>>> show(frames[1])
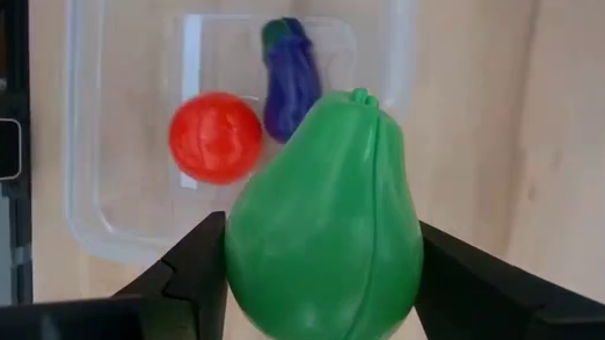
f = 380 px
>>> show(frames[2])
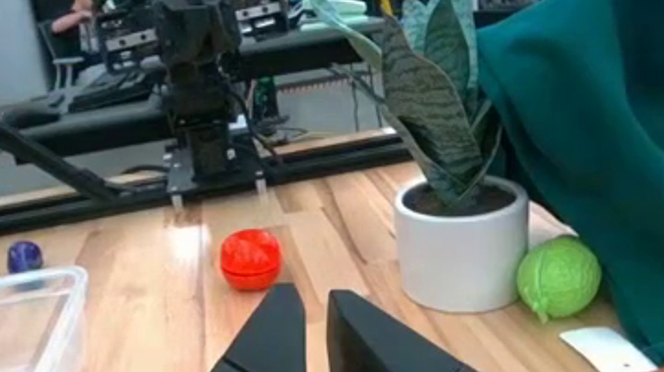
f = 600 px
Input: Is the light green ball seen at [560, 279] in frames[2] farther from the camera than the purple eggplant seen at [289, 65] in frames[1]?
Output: Yes
